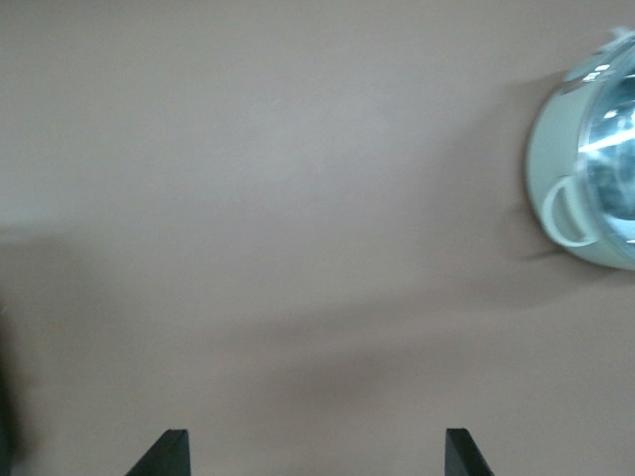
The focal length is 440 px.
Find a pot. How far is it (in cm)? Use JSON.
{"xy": [634, 168], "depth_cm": 49.6}
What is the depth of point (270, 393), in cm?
57.6
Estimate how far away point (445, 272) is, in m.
0.553
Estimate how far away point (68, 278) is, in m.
0.553
